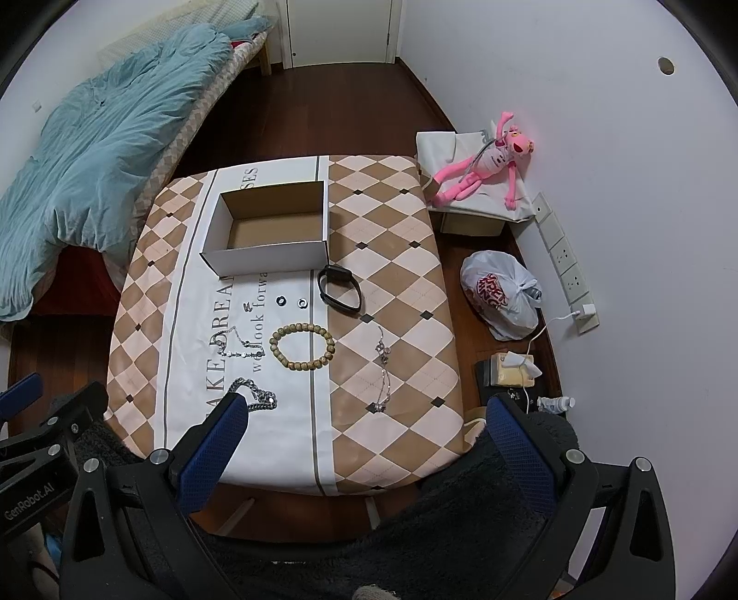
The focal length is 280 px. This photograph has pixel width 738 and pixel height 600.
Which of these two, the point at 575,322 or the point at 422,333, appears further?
the point at 575,322

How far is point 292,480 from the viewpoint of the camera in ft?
1.022

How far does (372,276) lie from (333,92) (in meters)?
1.764

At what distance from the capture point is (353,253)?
43.2 centimetres

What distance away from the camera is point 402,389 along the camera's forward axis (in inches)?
14.13

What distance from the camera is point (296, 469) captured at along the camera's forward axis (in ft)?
1.028

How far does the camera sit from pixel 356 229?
17.68 inches

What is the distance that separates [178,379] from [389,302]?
332 mm

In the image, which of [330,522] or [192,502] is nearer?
[192,502]

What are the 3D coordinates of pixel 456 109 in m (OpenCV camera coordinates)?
(0.451, -1.028, 1.109)

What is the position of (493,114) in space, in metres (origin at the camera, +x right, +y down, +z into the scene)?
(0.495, -0.780, 0.830)

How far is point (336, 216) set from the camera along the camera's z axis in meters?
0.459

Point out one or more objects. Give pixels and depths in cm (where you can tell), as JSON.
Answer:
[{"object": "open white cardboard box", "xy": [268, 254], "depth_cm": 36.7}, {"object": "wooden bead bracelet", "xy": [302, 346]}, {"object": "chunky silver chain", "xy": [258, 397]}, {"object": "tissue box", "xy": [512, 369], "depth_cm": 73.1}, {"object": "thin chain", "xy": [384, 369]}, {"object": "thin silver necklace", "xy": [238, 344]}]

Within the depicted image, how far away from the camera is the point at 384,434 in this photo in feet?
1.104

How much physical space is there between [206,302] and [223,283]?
1.61 inches

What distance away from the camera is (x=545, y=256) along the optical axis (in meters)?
0.759

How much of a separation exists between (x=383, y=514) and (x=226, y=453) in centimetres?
75.9

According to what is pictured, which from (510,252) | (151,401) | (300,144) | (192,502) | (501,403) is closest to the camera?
(192,502)
